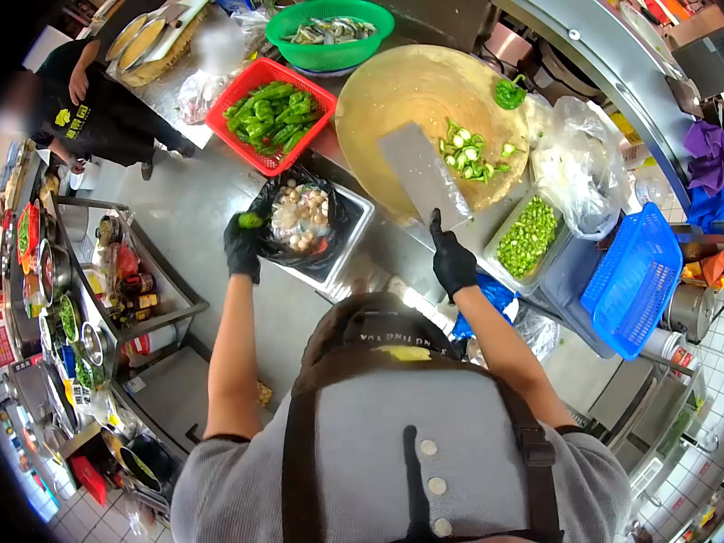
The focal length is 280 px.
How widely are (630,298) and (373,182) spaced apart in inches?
35.10

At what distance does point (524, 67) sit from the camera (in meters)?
0.651

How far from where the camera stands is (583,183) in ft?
1.619

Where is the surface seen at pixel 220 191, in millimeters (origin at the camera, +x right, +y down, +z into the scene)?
(-857, -472, 1468)

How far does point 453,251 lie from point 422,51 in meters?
0.507

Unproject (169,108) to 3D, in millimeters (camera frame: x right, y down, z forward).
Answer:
(-640, -522, 622)

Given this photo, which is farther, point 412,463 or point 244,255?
point 244,255

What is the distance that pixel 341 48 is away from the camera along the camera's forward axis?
1.785ft

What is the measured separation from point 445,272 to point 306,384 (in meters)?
0.316

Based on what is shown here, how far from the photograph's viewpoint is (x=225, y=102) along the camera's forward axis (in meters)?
0.571

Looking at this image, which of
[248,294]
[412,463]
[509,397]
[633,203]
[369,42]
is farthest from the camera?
[633,203]

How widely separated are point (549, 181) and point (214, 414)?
0.824 m

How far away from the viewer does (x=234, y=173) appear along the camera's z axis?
1.459 metres

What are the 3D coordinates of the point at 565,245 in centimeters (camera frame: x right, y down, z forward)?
(52.2, -7.2, 57.9)

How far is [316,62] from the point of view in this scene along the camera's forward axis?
0.563m

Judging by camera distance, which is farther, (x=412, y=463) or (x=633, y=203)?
(x=633, y=203)

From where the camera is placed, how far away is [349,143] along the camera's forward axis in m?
0.546

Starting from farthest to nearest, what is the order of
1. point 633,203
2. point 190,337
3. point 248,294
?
1. point 190,337
2. point 633,203
3. point 248,294

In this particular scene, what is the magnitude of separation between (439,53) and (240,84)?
508 millimetres

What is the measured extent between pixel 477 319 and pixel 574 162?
47.5cm

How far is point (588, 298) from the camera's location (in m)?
0.558

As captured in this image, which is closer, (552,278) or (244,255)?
(244,255)

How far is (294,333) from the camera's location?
5.212ft
